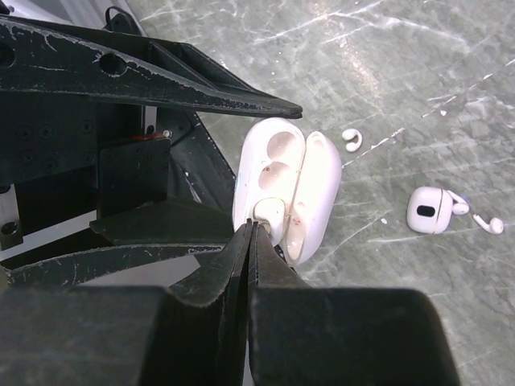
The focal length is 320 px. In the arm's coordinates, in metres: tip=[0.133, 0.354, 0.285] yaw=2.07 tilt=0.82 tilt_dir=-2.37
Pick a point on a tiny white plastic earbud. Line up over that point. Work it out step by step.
Tiny white plastic earbud: pixel (269, 211)
Spot straight below the gripper: (320, 185)
Gap right in the image ≈ 0.008 m (measured in the arm's xy plane; from this camera angle, the point appears left of the landing spot)
Gap up in the image ≈ 0.010 m (measured in the arm's xy plane; from this camera angle, the point appears below the landing spot)
Image right, in the arm's axes = (cos(yaw), sin(yaw)) = (cos(2.07), sin(2.07)) = (-0.479, 0.878)
Image up, in the arm's axes = (-sin(yaw), cos(yaw)) = (-0.878, -0.479)
Move = gap right × image right + gap up × image up = 0.008 × (-0.479, 0.878) + 0.010 × (-0.878, -0.479) = (-0.013, 0.002) m
New position = tip + move = (0.133, 0.354) + (-0.013, 0.002) = (0.120, 0.356) m
Distance to move = √((-0.013)² + 0.002²) = 0.013 m
Lined up before moving (within 0.02 m)? 0.013 < 0.02, so yes
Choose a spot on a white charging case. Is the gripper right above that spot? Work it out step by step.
White charging case: pixel (430, 207)
Spot straight below the gripper: (320, 185)
Gap right in the image ≈ 0.125 m
Gap up in the image ≈ -0.020 m
Image right, in the arm's axes = (cos(yaw), sin(yaw)) = (cos(2.07), sin(2.07)) = (-0.479, 0.878)
Image up, in the arm's axes = (-sin(yaw), cos(yaw)) = (-0.878, -0.479)
Move = gap right × image right + gap up × image up = 0.125 × (-0.479, 0.878) + (-0.020) × (-0.878, -0.479) = (-0.042, 0.119) m
New position = tip + move = (0.133, 0.354) + (-0.042, 0.119) = (0.091, 0.473) m
Distance to move = √((-0.042)² + 0.119²) = 0.126 m
Lined up (within 0.02 m)? 0.126 ≥ 0.02, so no
